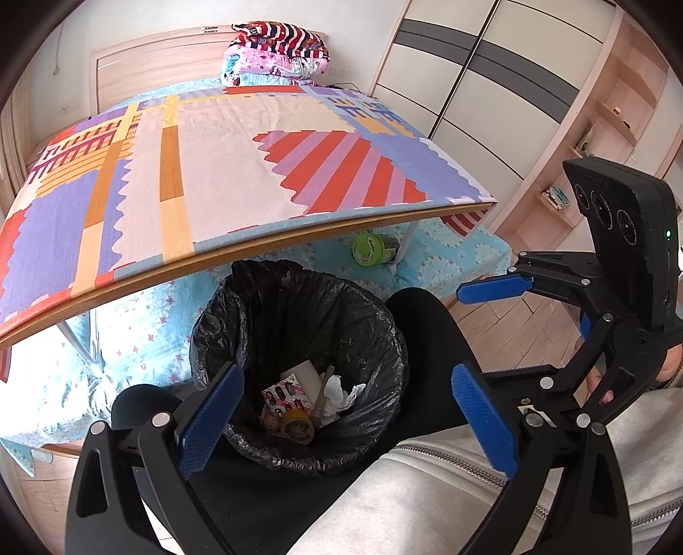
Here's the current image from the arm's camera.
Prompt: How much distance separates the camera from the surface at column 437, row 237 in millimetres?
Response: 737 mm

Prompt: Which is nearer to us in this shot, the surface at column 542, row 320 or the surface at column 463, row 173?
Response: the surface at column 463, row 173

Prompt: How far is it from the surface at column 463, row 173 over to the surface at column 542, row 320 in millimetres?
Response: 1636 mm

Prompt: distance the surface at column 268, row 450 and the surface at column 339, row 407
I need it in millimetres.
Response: 167 mm

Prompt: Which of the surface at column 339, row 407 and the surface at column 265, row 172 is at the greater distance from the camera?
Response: the surface at column 339, row 407

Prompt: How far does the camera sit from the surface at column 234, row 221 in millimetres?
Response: 199 mm

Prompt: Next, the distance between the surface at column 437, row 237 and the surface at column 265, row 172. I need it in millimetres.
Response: 602 mm

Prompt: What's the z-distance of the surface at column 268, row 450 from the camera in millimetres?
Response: 213 mm

